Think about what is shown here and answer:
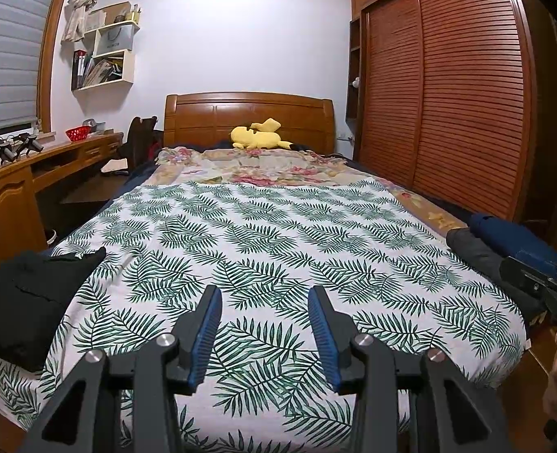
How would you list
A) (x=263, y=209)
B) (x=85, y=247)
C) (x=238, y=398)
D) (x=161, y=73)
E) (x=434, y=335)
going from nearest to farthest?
(x=238, y=398) < (x=434, y=335) < (x=85, y=247) < (x=263, y=209) < (x=161, y=73)

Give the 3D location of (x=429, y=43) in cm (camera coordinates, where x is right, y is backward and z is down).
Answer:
(82.1, -87.4, -96.8)

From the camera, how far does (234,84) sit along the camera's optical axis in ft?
6.10

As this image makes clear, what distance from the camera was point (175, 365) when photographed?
0.229 feet

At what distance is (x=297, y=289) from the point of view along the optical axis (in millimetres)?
470

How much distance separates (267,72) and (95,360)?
89.38 inches

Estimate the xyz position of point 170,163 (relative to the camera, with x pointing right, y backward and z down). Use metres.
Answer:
(-0.684, -1.450, -0.401)

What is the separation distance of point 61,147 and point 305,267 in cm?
146.7

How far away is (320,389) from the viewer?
10.30 inches

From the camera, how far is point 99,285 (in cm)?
38.0

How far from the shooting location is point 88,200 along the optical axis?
3.512 ft

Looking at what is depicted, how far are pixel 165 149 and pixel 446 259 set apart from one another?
1.73 meters

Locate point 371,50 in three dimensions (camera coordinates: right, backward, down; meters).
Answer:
(0.728, -1.467, -1.337)

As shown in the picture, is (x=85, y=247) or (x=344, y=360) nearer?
(x=344, y=360)

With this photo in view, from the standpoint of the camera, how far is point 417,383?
0.07m

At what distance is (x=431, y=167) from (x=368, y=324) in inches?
41.89

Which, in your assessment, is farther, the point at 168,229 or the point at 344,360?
the point at 168,229

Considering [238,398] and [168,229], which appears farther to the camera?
[168,229]

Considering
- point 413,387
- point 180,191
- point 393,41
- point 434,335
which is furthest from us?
point 393,41

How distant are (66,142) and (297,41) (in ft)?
6.66

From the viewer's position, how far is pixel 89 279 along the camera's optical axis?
372 mm

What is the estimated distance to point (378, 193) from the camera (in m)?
1.03

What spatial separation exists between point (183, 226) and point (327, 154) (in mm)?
1721
